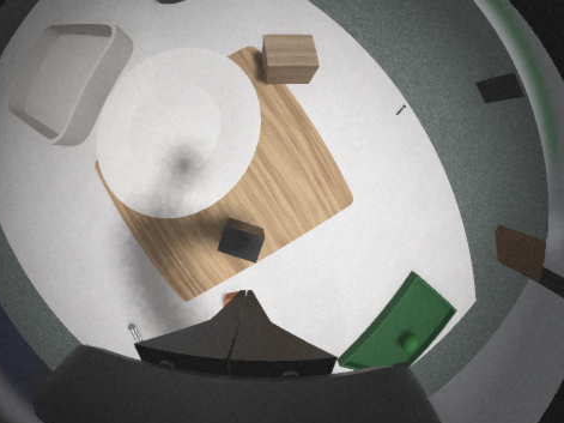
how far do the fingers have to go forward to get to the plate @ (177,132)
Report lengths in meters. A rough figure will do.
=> 0.16 meters
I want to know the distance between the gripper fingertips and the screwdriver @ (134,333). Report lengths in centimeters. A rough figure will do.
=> 33 centimeters
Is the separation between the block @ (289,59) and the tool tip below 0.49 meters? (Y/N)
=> Y
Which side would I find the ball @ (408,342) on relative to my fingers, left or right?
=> right
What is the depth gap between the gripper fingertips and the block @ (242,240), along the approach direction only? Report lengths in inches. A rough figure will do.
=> 5 inches
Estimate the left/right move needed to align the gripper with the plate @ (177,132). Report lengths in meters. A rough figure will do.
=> left by 0.10 meters
